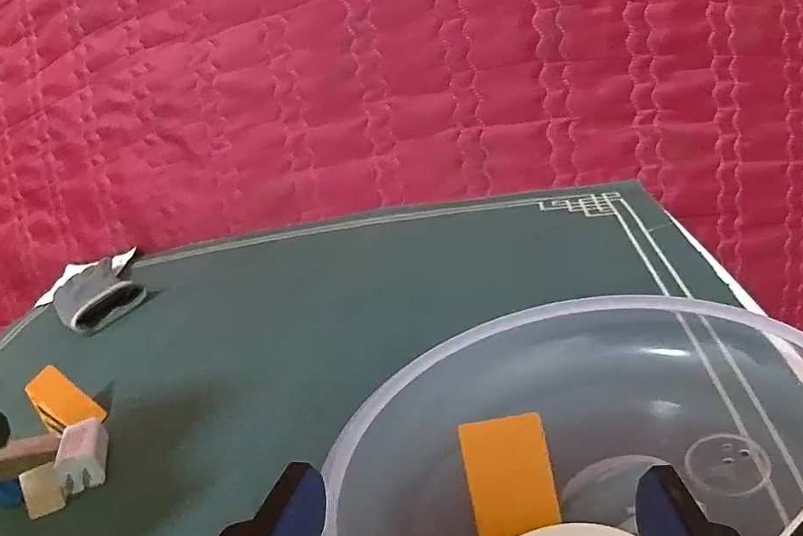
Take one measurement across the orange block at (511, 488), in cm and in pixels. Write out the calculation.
True size ≈ 2.9 cm
Edges: (470, 496), (553, 480)
Size in pixels = √((553 - 470)² + (496 - 480)²) = 85 px
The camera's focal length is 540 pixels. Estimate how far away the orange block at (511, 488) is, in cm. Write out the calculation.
Distance from the camera = focal length · true size / size in pixels = 540 · 2.9 / 85 = 18.4 cm
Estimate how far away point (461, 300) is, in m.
0.37
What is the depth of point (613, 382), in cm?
25.6
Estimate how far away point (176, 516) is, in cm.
21.7
